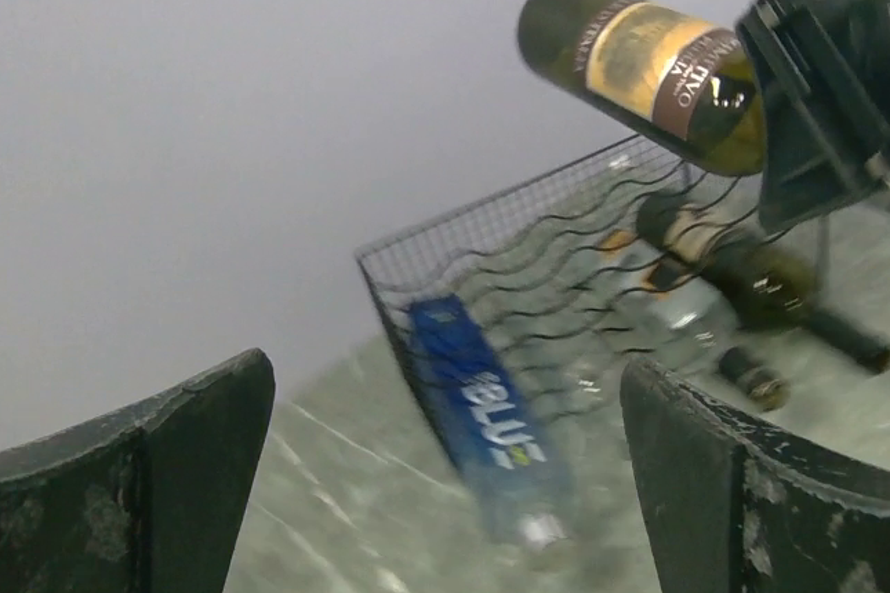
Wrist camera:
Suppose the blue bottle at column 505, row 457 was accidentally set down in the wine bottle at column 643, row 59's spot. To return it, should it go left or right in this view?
left
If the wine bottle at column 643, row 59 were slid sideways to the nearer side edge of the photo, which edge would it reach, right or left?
right
